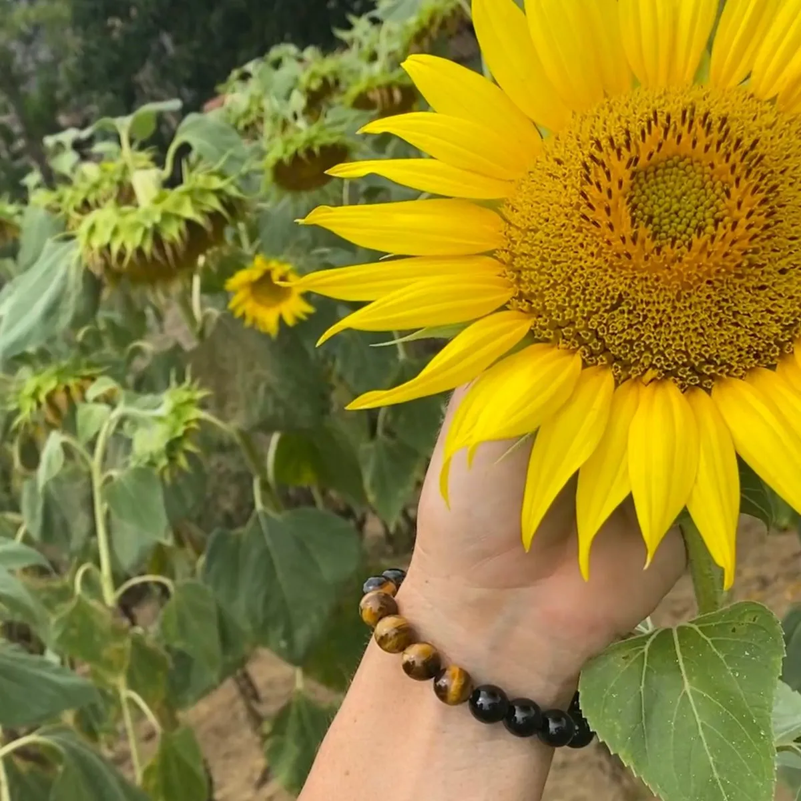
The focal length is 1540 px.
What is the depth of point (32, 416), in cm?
66.7
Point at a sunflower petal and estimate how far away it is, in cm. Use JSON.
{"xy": [393, 275], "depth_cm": 40.9}
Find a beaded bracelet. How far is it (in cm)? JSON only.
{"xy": [460, 678], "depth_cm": 45.4}
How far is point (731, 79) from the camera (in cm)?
42.7
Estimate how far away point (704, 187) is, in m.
0.42
